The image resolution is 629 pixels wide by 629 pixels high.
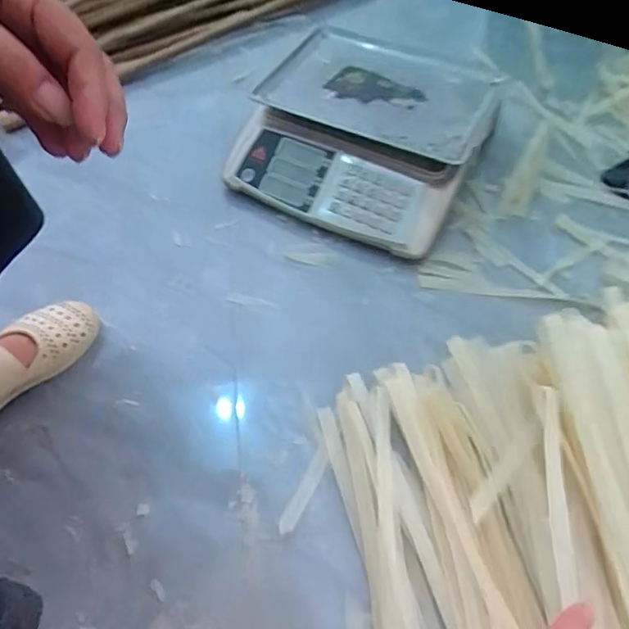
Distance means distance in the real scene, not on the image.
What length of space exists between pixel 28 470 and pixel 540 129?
949mm

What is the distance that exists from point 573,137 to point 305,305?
0.61 metres

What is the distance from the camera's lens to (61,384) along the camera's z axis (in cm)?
62.2

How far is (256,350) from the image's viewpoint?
2.098 ft

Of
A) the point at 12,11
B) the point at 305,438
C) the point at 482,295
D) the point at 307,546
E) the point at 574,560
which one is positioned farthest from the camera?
the point at 482,295

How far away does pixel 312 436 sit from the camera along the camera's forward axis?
22.79 inches

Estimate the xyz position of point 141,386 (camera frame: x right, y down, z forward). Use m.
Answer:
(-0.214, 0.089, 0.621)

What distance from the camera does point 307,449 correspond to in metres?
0.57

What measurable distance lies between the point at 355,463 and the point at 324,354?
140 millimetres

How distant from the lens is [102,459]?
56.8cm

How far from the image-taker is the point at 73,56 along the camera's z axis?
239 millimetres

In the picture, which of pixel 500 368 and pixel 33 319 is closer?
pixel 500 368

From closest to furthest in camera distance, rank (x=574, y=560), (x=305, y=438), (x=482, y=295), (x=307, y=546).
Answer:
1. (x=574, y=560)
2. (x=307, y=546)
3. (x=305, y=438)
4. (x=482, y=295)

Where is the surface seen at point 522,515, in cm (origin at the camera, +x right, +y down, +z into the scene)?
(20.1, 19.4, 48.7)

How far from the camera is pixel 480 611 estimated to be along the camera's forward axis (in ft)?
1.45

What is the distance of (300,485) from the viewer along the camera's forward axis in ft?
1.80

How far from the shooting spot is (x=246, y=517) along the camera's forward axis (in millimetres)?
532

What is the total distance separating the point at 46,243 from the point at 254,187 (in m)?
0.32

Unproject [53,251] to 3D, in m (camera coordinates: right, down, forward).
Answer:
(-0.382, -0.093, 0.738)

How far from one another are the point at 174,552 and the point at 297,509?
0.432ft

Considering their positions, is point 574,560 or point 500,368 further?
point 500,368

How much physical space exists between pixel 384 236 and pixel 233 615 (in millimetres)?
494

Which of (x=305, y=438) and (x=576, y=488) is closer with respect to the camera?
(x=576, y=488)
